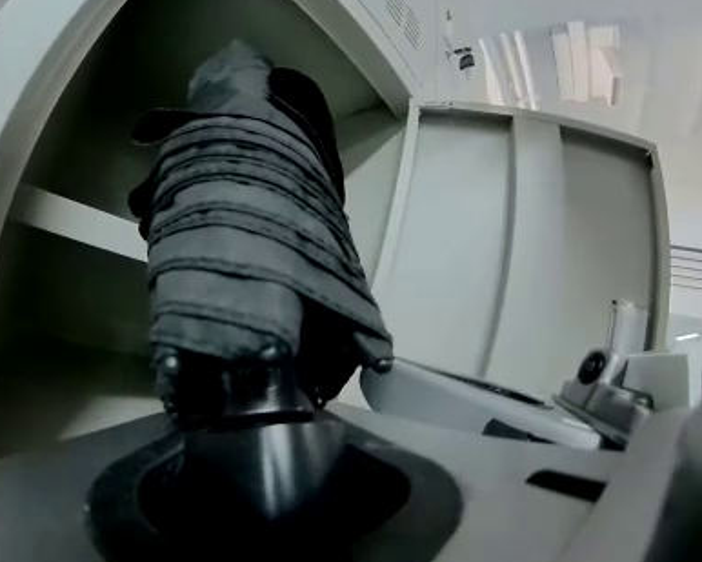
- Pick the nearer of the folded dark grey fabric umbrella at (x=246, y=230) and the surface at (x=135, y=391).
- the folded dark grey fabric umbrella at (x=246, y=230)
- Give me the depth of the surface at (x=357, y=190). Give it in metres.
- approximately 0.288 m
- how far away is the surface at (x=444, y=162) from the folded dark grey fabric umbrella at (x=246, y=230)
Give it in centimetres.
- approximately 23.0 cm
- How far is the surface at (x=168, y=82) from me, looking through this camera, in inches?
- approximately 10.8 in
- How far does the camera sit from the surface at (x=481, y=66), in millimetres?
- approximately 309 mm
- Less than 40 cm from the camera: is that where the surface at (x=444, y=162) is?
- yes
